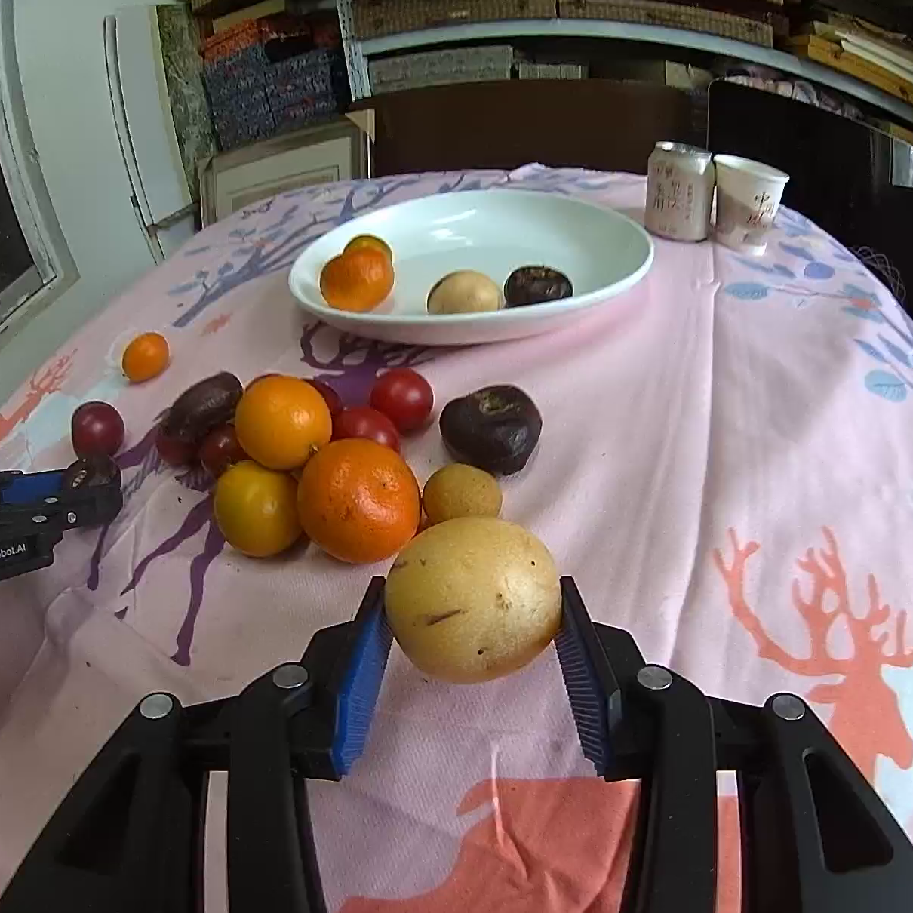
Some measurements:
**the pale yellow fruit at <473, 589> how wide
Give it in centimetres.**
~4.1 centimetres

